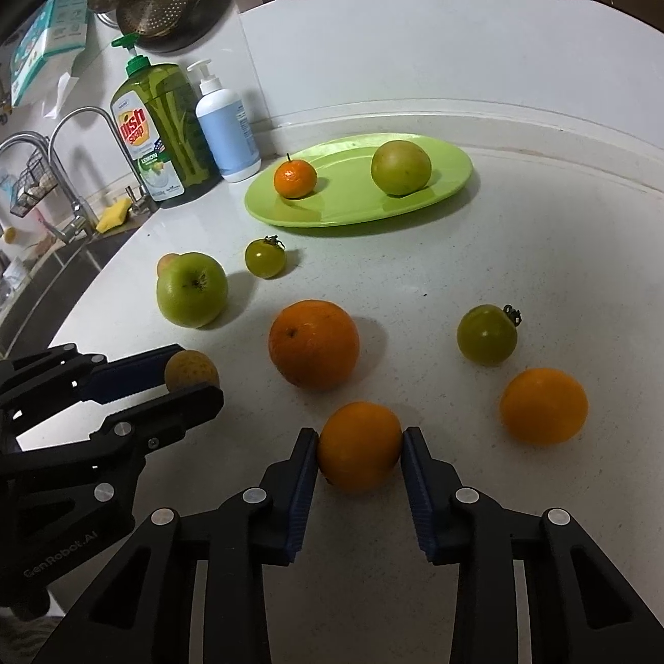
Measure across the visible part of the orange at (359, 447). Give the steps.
True size ≈ 3.5 cm
Edges: (354, 494), (365, 401)
Apparent size = √((365 − 354)² + (494 − 401)²) = 94 px
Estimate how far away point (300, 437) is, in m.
0.113
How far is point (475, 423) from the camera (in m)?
0.132
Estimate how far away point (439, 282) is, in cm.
18.5
